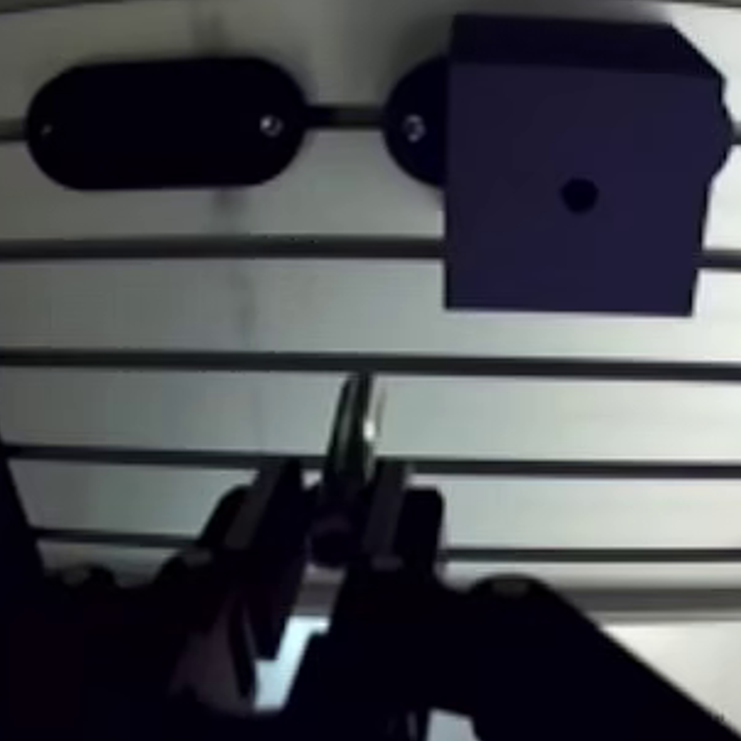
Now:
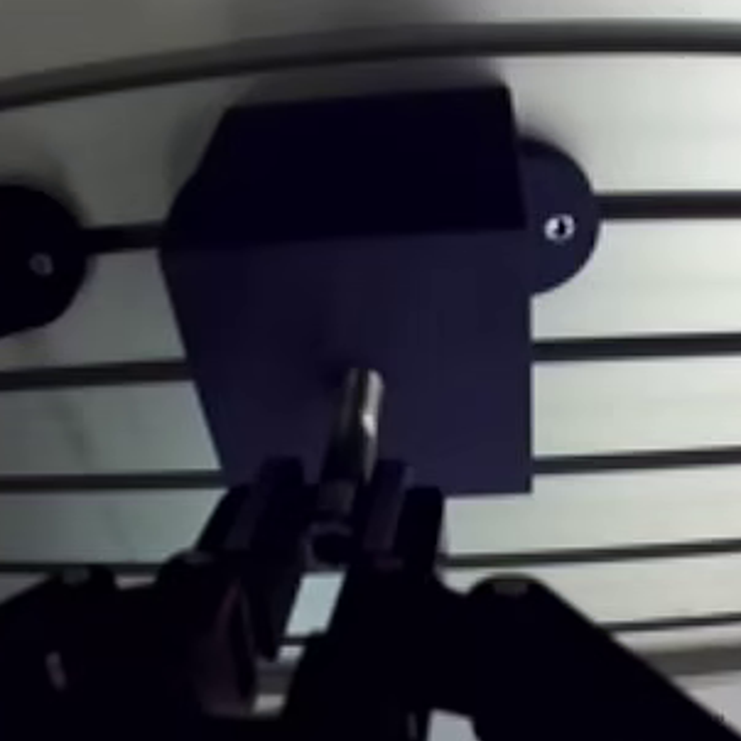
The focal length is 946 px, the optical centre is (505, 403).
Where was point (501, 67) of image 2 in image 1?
[667, 11]
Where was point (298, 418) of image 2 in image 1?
[521, 223]
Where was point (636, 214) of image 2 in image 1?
out of view
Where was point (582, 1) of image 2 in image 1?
out of view
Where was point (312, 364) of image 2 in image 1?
[544, 176]
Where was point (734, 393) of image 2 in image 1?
out of view
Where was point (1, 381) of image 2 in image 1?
[182, 249]
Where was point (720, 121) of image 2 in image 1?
out of view
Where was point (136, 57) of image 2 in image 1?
out of view
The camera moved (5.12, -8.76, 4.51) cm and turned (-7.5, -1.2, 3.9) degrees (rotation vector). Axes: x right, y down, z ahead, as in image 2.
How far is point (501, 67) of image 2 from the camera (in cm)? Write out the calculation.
Same point in image 1: (667, 11)
Lens distortion: too large to triangulate
Depth by eye ~ 22.6 cm
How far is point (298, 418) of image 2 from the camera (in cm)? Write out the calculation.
Same point in image 1: (521, 223)
Lens distortion: small
With the camera's turn undone = (521, 223) rotated by (7.5, 1.2, -3.9) degrees = (525, 89)
Disparity in y = 89 - 418 = -329 px
Pixels from centre = 89 - 403 = -314 px
Depth = (focal length * move down - pixels from centre * move ahead) / disparity = (946 * (-8.76) - (-314) * 4.51) / (-329) = (-8286.96 - (-1416.14)) / (-329) = -6870.82 / (-329) = 20.9 cm
